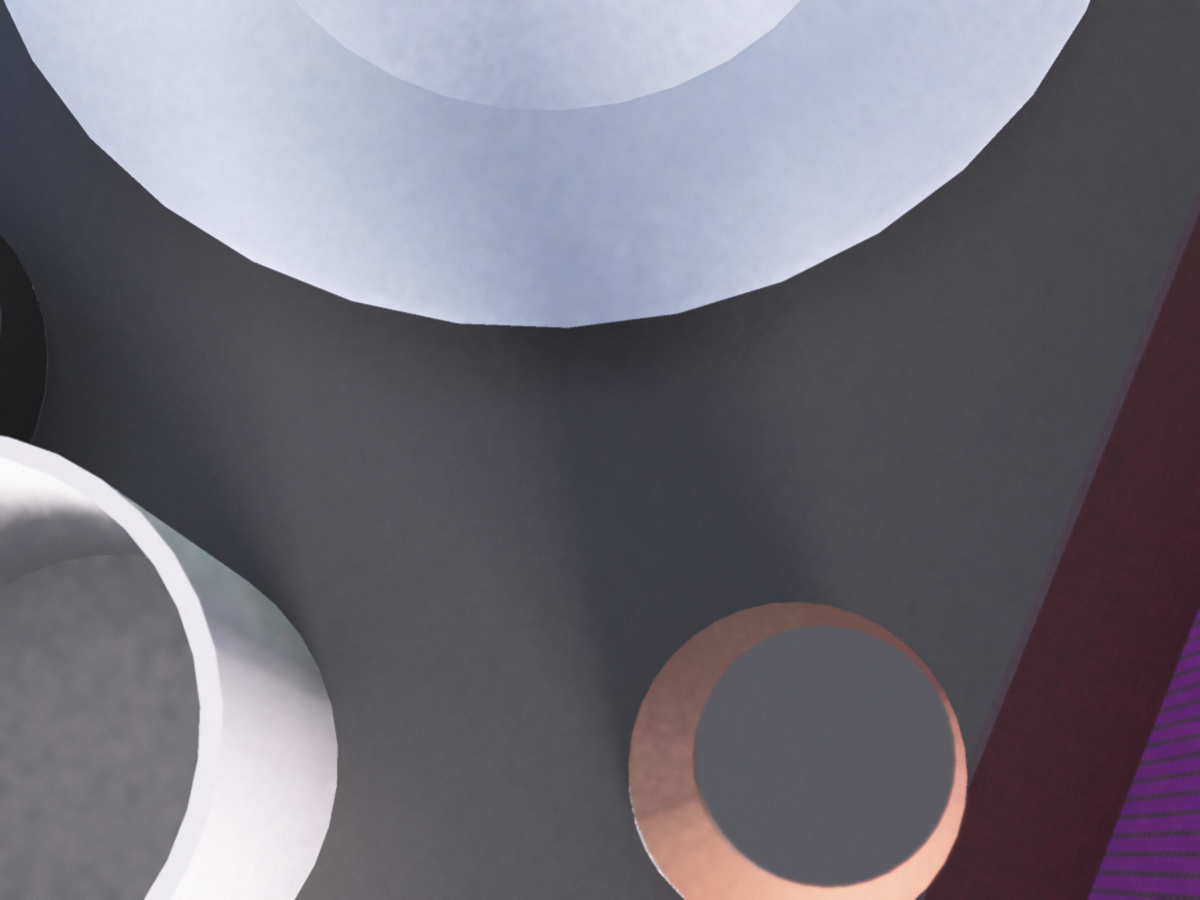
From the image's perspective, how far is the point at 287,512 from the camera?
1.116ft

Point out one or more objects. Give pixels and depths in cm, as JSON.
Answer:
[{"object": "bottle", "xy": [797, 761], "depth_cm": 20.5}]

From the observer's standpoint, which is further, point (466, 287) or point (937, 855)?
point (466, 287)

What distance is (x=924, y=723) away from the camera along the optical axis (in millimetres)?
205

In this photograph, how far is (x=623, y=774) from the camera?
0.33m

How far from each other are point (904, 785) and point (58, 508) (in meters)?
0.15

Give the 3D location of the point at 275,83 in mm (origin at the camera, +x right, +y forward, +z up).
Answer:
(-64, 349, 72)

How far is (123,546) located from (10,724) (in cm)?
4.0

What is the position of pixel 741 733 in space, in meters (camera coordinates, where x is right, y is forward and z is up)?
(0.016, 0.206, -0.033)

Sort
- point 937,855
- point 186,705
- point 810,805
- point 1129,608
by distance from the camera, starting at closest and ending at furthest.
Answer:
point 810,805 → point 937,855 → point 186,705 → point 1129,608

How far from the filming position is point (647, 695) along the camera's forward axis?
244 mm

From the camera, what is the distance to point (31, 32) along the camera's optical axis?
342 millimetres

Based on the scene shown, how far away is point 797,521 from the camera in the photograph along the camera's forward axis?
0.34m

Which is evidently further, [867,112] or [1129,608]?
[1129,608]

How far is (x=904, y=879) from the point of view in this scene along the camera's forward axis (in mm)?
229

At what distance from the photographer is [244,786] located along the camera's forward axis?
0.25m

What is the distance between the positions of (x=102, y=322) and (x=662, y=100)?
11.9 cm
